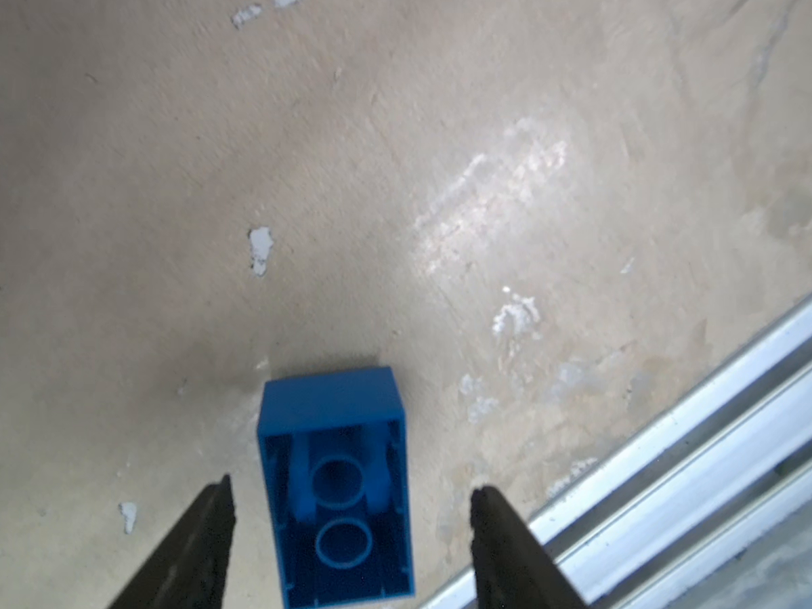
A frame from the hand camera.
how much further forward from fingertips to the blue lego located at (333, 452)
Measured along the approach axis, the fingertips are short of the blue lego located at (333, 452) by 0.010 m.
